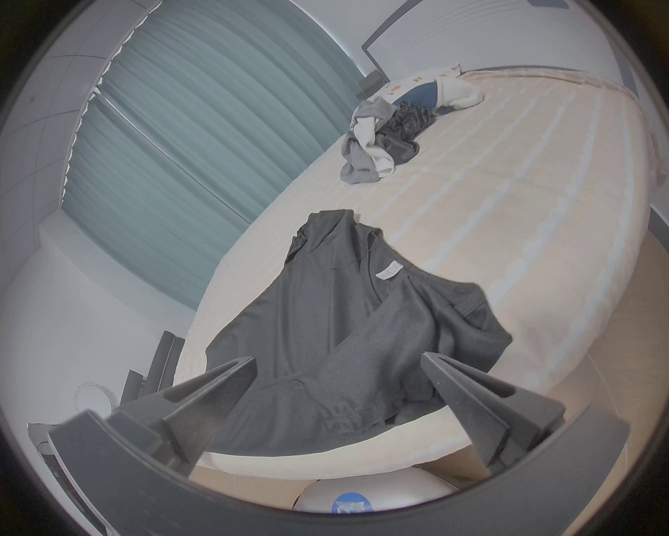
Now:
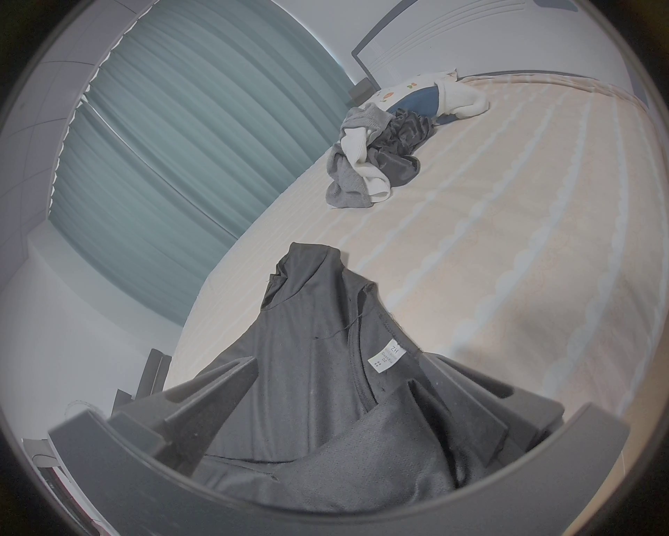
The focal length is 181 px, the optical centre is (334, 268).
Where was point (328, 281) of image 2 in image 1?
[344, 231]
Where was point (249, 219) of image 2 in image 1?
[261, 204]
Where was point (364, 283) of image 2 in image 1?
[373, 229]
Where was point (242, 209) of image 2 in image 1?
[255, 194]
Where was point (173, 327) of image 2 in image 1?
[186, 310]
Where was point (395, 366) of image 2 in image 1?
[396, 277]
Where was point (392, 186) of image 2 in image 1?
[396, 164]
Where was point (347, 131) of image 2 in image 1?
[359, 120]
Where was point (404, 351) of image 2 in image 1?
[401, 266]
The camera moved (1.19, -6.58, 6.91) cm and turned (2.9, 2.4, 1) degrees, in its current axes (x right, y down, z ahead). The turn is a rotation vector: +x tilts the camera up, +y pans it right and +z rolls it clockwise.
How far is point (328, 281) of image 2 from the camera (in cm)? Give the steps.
In image 1: (344, 231)
Lens distortion: small
Without the rotation = (344, 231) rotated by (-2.9, -2.4, -1) degrees = (336, 240)
Disparity in y = 240 - 281 = -41 px
Pixels from centre = 240 - 268 = -28 px
Depth = (focal length × move down - pixels from centre × move ahead) / disparity = (181 × (-6.58) - (-28) × 6.91) / (-41) = (-1190.98 - (-193.48)) / (-41) = -997.5 / (-41) = 24.3 cm
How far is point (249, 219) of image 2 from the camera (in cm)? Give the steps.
In image 1: (261, 204)
Lens distortion: small
Without the rotation = (261, 204) rotated by (-2.9, -2.4, -1) degrees = (252, 214)
Disparity in y = 214 - 219 = -5 px, too small to triangulate
Depth by eye ≈ 155.4 cm
